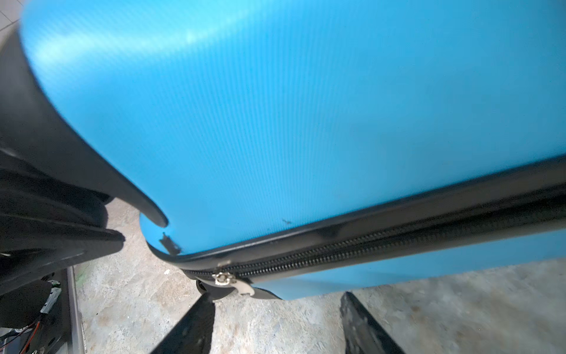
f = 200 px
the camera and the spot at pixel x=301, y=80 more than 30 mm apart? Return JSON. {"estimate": true}
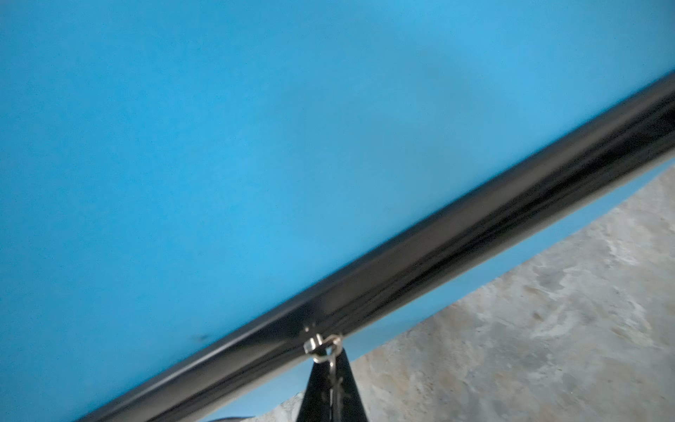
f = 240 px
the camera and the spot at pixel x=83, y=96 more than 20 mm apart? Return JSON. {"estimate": true}
